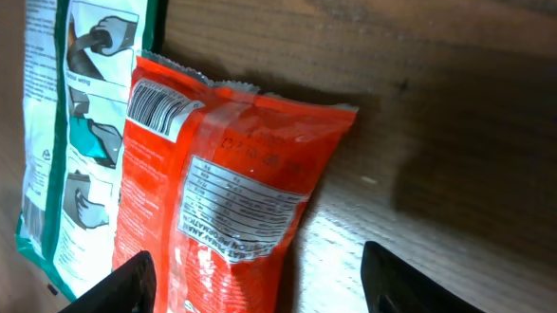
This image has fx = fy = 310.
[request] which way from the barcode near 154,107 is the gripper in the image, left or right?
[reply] right
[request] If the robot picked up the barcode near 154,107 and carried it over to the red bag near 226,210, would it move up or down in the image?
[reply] down
